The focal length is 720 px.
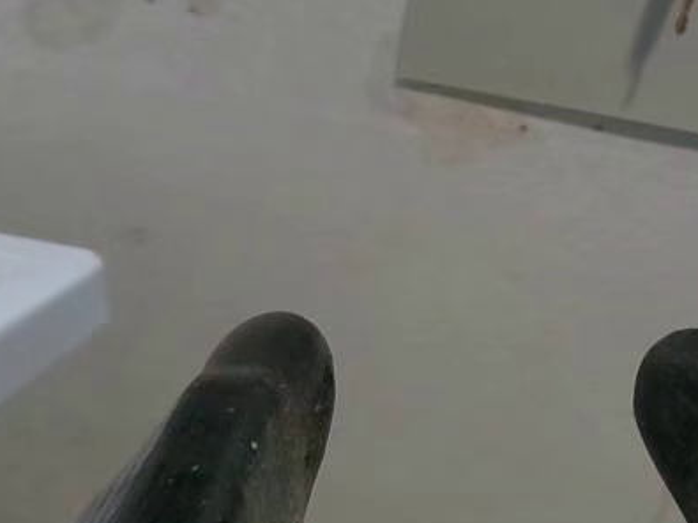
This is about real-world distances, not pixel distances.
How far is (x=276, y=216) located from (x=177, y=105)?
0.113m

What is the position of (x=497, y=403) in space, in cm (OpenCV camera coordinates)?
(12.4, 11.9, 59.0)

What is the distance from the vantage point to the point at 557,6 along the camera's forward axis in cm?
46.1

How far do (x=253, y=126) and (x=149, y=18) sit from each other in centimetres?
10.8

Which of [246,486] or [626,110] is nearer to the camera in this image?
[246,486]

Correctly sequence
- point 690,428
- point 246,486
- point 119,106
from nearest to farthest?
point 246,486
point 690,428
point 119,106

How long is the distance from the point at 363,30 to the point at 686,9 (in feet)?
0.705

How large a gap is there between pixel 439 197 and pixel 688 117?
183mm

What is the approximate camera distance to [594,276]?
0.523 metres

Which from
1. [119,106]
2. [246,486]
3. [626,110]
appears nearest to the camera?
[246,486]

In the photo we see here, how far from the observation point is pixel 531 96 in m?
0.488

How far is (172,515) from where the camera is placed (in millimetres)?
60

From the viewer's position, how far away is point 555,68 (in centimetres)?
47.5

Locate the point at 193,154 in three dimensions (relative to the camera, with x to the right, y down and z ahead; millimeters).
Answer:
(-122, -84, 590)

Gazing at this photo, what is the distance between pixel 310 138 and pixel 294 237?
0.082m

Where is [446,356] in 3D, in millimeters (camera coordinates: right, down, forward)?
(80, 78, 587)

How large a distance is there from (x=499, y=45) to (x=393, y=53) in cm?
7.5

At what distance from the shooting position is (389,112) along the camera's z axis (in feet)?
1.728

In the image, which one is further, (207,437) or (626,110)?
(626,110)

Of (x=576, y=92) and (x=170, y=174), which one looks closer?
(x=576, y=92)

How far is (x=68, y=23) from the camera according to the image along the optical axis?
58.3cm

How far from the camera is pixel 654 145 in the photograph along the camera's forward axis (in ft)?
1.556

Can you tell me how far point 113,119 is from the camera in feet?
1.970
